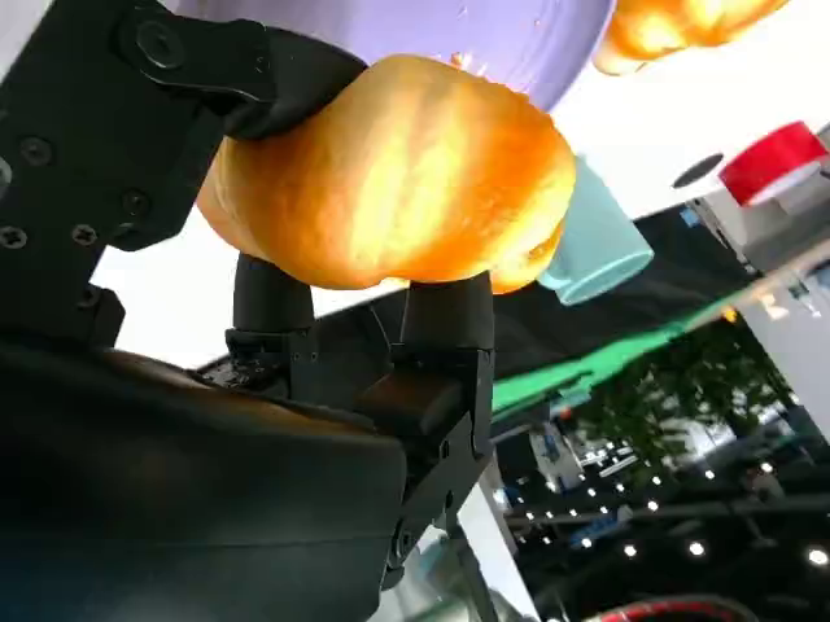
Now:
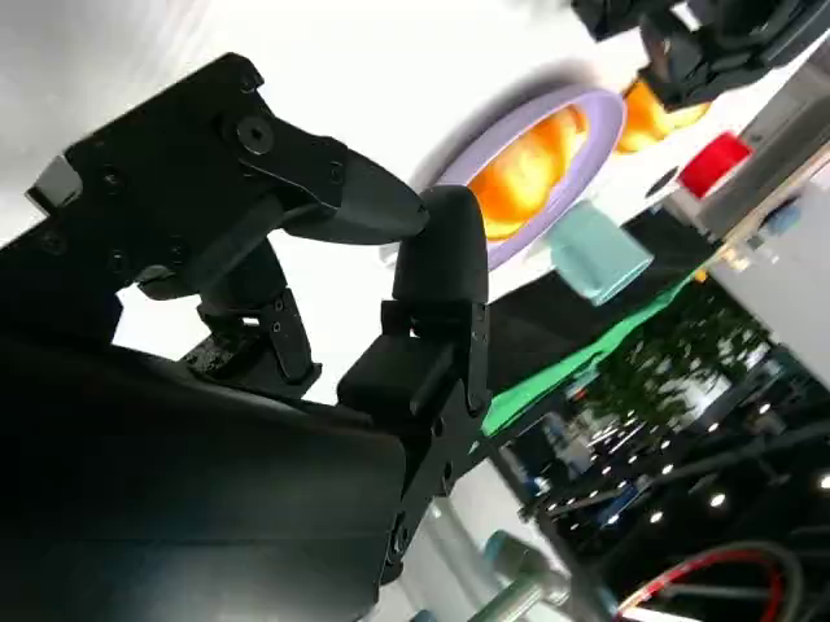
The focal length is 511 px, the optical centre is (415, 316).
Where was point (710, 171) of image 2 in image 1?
[764, 171]
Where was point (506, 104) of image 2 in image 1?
out of view
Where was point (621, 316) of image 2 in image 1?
[620, 336]
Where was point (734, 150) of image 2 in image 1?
[803, 148]
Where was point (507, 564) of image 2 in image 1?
[442, 578]
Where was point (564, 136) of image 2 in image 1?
out of view
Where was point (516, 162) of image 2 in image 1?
out of view
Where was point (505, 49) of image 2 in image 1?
out of view
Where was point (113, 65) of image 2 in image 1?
out of view
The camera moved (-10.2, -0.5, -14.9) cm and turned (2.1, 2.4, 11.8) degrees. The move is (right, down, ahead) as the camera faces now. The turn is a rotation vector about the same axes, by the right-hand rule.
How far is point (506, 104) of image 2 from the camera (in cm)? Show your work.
In image 1: out of view, so can't triangulate
Depth by eye ≈ 29.8 cm
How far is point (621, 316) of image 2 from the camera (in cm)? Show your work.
In image 1: (620, 336)
Lens distortion: small
Corrected for the turn = (620, 336) rotated by (-2.1, -2.4, -11.8) degrees = (597, 315)
Shift in x = 597 − 621 = -24 px
Pixels from centre = 597 − 415 = 182 px
Depth = (focal length × move right − pixels from centre × move ahead) ÷ shift = (511 × (-10.2) − 182 × (-14.9)) ÷ (-24) = (-5212.2 − (-2711.8)) ÷ (-24) = -2500.4 ÷ (-24) = 104.2 cm
